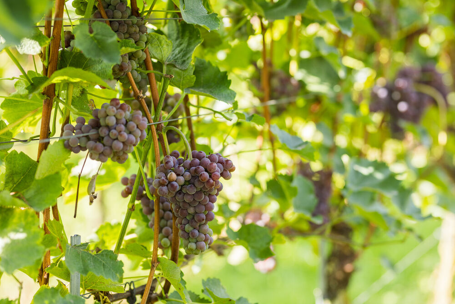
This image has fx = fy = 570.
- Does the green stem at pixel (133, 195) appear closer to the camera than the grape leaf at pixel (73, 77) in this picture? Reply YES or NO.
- NO
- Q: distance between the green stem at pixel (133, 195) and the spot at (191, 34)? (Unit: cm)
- 27.4cm
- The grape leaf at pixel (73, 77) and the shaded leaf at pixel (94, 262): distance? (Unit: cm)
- 25.7cm
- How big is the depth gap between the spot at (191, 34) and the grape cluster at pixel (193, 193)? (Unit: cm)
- 12.3cm
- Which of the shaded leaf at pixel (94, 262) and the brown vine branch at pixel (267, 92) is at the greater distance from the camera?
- The brown vine branch
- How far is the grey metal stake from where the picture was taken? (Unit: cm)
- 82.3cm
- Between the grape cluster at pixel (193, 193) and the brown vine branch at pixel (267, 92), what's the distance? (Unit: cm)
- 67.5cm
